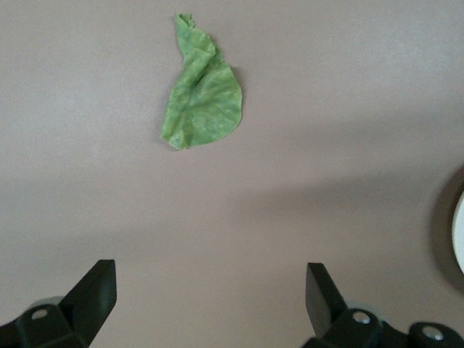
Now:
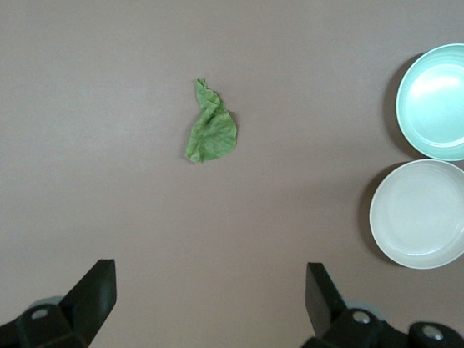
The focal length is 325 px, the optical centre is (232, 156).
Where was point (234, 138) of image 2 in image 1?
[238, 109]
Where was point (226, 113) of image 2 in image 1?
[226, 68]
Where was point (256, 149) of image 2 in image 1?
[273, 127]
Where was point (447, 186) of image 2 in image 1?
out of view
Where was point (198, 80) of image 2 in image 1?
[180, 16]
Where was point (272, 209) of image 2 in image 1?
[297, 219]
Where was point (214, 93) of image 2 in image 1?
[206, 35]
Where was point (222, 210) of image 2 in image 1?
[220, 222]
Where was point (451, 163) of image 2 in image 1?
out of view
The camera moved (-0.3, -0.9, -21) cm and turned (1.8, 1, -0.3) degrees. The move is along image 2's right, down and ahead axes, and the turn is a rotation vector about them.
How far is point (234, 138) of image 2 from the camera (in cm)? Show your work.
Match in image 1: (238, 109)
Lens distortion: small
With the camera's turn undone = (238, 109) rotated by (-1.8, -1, 0.3) degrees = (233, 119)
Parallax in y = 119 - 138 = -19 px
Pixels from centre = 119 - 156 = -37 px
Depth = (focal length * move down - pixels from centre * move ahead) / parallax = (325 * (-0.9) - (-37) * (-21)) / (-19) = (-292.5 - 777) / (-19) = -1069.5 / (-19) = 56.3 cm
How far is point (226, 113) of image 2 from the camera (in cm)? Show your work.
Match in image 1: (226, 68)
Lens distortion: small
With the camera's turn undone = (226, 68) rotated by (-1.8, -1, 0.3) degrees = (221, 79)
Parallax in y = 79 - 113 = -34 px
Pixels from centre = 79 - 156 = -77 px
Depth = (focal length * move down - pixels from centre * move ahead) / parallax = (325 * (-0.9) - (-77) * (-21)) / (-34) = (-292.5 - 1617) / (-34) = -1909.5 / (-34) = 56.2 cm
